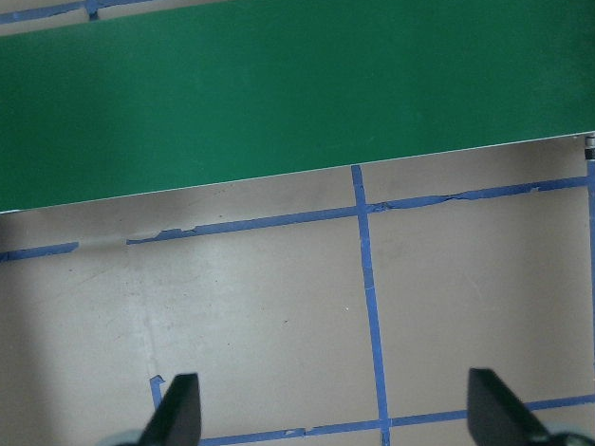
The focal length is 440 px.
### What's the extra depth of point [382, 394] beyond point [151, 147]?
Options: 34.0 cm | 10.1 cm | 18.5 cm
10.1 cm

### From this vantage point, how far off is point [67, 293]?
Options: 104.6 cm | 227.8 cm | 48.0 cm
48.0 cm

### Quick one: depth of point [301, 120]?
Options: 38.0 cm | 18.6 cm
38.0 cm

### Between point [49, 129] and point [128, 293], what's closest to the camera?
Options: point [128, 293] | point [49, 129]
point [49, 129]

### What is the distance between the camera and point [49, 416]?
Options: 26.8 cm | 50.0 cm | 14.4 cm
50.0 cm

